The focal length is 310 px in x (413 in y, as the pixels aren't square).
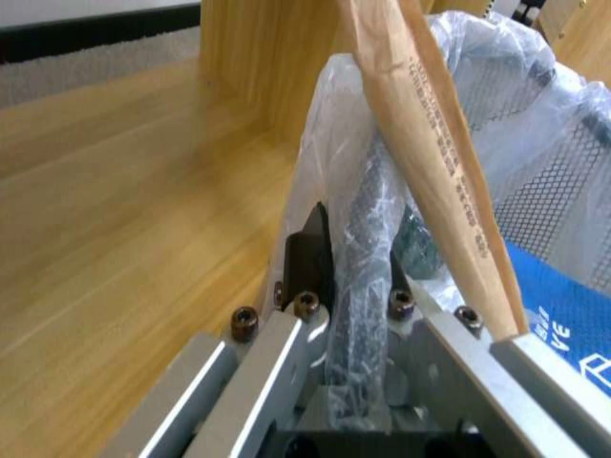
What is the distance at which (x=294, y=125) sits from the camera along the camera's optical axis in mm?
548

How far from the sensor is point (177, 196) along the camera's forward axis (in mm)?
429

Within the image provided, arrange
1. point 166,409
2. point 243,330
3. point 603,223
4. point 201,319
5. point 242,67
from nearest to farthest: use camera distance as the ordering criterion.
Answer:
point 166,409 < point 243,330 < point 603,223 < point 201,319 < point 242,67

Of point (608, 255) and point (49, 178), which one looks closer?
point (608, 255)

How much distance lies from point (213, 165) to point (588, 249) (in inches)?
17.37

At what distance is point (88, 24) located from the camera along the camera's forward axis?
0.674 m

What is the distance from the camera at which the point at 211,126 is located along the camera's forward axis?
0.536 m

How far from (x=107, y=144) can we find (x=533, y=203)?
50.4 cm

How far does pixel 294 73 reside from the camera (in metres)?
0.519

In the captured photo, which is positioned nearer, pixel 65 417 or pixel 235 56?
pixel 65 417

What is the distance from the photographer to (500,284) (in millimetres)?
106

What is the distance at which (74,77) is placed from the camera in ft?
2.031

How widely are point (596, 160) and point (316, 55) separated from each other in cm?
38.9

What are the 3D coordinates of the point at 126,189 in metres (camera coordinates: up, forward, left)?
(0.042, 0.410, 0.238)

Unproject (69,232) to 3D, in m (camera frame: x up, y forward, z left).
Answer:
(-0.001, 0.356, 0.273)

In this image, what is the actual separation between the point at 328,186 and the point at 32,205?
40.1 cm

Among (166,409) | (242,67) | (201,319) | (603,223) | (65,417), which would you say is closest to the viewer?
(166,409)

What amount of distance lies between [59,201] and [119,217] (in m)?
0.070

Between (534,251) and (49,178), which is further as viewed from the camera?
(49,178)

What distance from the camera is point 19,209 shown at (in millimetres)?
354

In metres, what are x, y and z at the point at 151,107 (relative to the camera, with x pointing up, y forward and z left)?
(0.156, 0.517, 0.256)

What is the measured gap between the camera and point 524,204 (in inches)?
7.65

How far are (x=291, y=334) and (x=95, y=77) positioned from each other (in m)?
0.743
